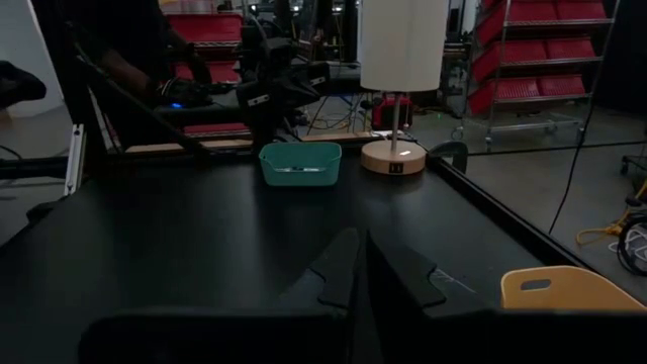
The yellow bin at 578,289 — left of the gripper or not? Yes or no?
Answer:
No.
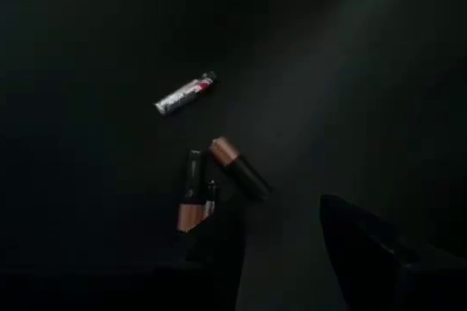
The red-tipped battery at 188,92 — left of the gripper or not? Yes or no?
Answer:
Yes.
